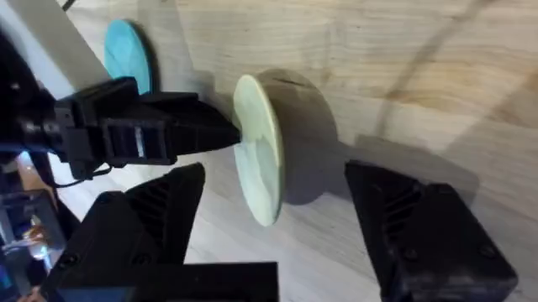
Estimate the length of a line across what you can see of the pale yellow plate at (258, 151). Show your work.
True span ≈ 10.8 cm
Opposite edges: (250, 76), (267, 225)
Span in the image = √((267 − 250)² + (225 − 76)²) = 150 px
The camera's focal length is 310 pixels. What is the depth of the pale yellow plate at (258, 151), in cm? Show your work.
Depth = focal length × true span / span in the image = 310 × 10.8 / 150 = 22.3 cm
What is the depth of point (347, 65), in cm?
19.7
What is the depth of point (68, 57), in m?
0.245
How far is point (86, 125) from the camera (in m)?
0.226
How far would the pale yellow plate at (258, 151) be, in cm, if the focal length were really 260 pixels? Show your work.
Depth = focal length × true span / span in the image = 260 × 10.8 / 150 = 18.7 cm
